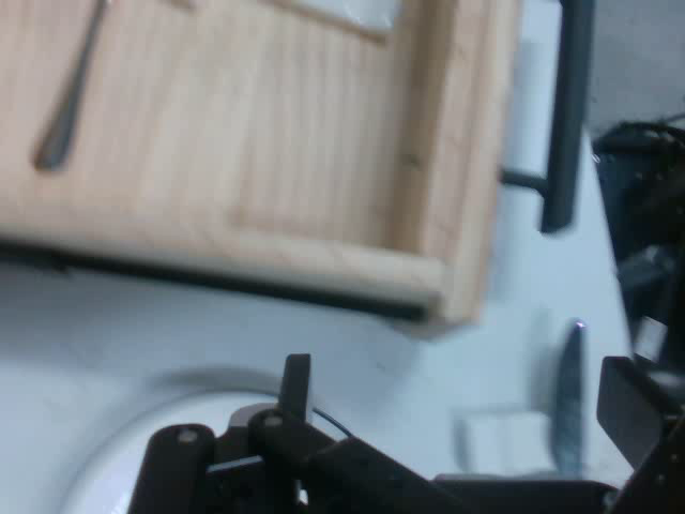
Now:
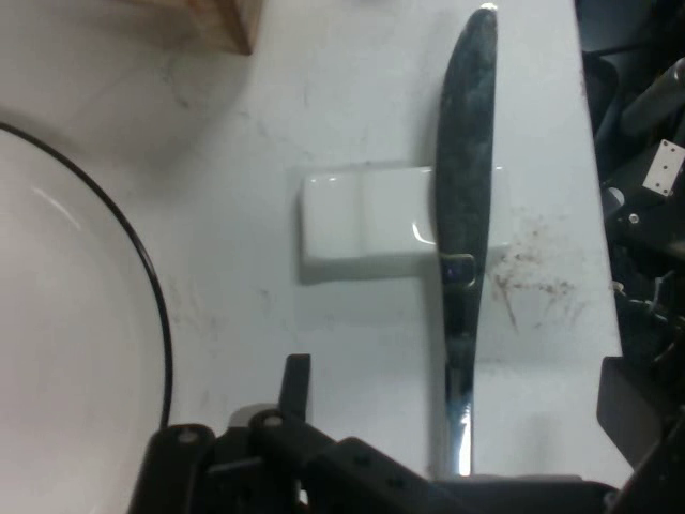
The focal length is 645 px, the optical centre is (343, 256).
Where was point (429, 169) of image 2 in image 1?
[546, 417]
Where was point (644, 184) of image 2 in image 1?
[639, 353]
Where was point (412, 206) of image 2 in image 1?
[537, 441]
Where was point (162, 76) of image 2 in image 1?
[365, 348]
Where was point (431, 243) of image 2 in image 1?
[551, 466]
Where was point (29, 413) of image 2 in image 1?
out of view
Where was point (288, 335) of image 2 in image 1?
out of view
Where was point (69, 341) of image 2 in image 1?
out of view
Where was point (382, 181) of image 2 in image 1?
[517, 425]
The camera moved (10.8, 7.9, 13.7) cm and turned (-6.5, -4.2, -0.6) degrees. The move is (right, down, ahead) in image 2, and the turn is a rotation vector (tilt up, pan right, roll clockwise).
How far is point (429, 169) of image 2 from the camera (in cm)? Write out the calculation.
Same point in image 1: (546, 417)
Lens distortion: small
Corrected for the turn = (546, 417) rotated by (6.5, 4.2, 0.6) degrees = (593, 347)
Shift in y = 347 - 169 = 178 px
Pixels from centre = 347 - 256 = 91 px
Depth = (focal length × move down - pixels from centre × move ahead) / shift = (645 × 7.9 - 91 × 13.7) / 178 = (5095.5 - 1246.7) / 178 = 3848.8 / 178 = 21.6 cm
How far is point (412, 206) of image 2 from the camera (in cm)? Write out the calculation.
Same point in image 1: (537, 441)
Lens distortion: small
Corrected for the turn = (537, 441) rotated by (6.5, 4.2, 0.6) degrees = (582, 370)
Shift in x = 582 - 412 = 170 px
Pixels from centre = 582 - 343 = 239 px
Depth = (focal length × move right - pixels from centre × move ahead) / shift = (645 × 10.8 - 239 × 13.7) / 170 = (6966 - 3274.3) / 170 = 3691.7 / 170 = 21.7 cm
